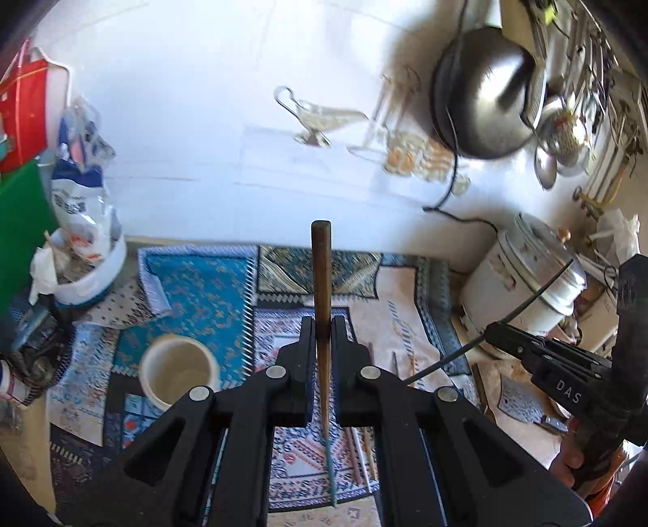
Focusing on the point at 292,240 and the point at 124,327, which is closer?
the point at 124,327

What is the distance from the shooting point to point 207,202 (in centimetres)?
36.9

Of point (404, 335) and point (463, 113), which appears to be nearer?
point (463, 113)

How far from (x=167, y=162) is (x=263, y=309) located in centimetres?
29.0

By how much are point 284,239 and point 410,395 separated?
1.298 feet

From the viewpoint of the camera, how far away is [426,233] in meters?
0.476

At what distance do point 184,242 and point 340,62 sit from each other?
39.6 centimetres

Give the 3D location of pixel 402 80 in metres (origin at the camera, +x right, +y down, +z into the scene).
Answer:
(0.110, -0.254, 0.270)

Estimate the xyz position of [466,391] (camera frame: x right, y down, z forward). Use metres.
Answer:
(0.271, 0.248, 0.369)

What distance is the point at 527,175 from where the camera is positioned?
0.388 metres

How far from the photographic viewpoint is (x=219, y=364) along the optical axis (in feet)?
1.033

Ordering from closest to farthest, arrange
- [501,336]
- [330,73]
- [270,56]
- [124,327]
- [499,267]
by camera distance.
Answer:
[501,336] → [270,56] → [330,73] → [124,327] → [499,267]

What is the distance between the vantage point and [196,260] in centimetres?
42.3

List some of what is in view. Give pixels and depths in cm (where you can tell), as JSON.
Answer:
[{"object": "green stick", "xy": [538, 292]}, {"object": "brown wooden chopstick", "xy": [321, 276], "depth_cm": 10.3}, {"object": "patterned cloth", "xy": [202, 292], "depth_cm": 39.6}, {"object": "desk", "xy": [405, 297], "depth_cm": 51.9}, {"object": "white cup", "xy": [177, 371], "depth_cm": 23.7}]

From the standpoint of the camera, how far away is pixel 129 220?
0.354 m

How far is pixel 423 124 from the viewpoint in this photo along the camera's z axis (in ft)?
1.049

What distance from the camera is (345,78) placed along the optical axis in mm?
266

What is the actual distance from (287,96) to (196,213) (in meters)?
0.240
